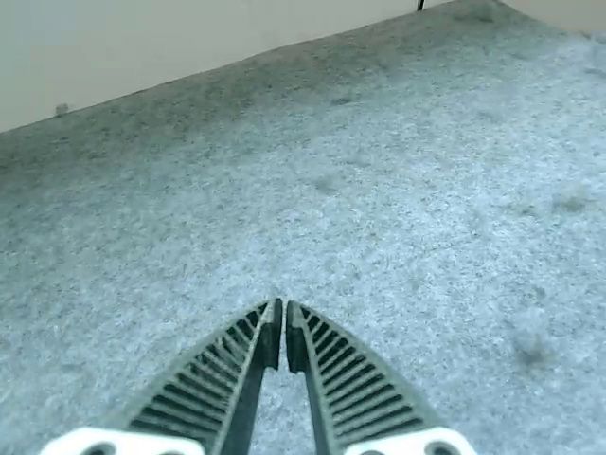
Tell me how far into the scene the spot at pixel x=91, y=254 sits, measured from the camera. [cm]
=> 26.1 centimetres.
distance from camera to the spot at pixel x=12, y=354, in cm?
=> 21.7 centimetres.
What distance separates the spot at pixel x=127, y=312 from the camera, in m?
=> 0.229 metres.
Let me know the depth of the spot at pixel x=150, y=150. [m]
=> 0.334 metres.
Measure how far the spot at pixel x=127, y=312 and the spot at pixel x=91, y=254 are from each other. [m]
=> 0.056 metres.
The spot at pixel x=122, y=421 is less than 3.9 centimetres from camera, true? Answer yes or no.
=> No.
